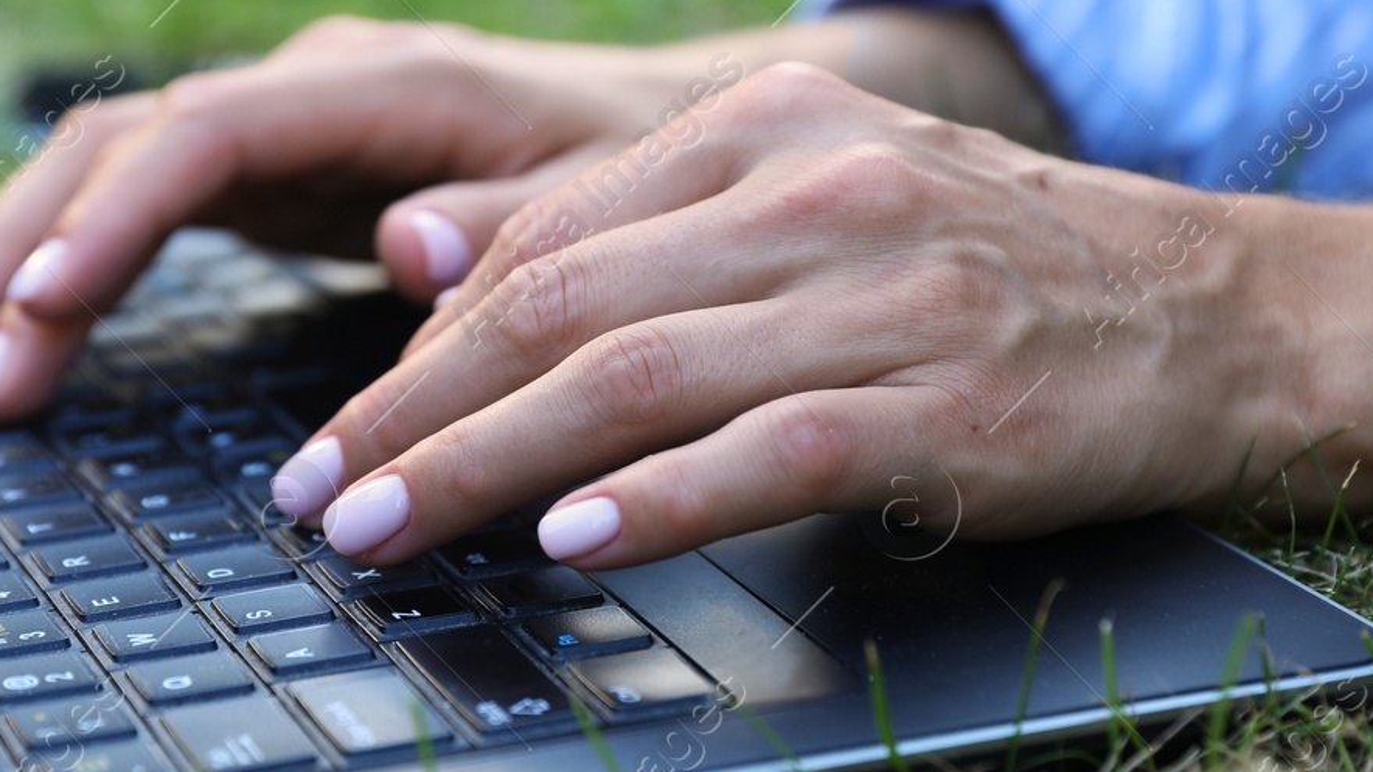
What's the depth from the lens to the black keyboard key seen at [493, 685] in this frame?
23.5 inches.
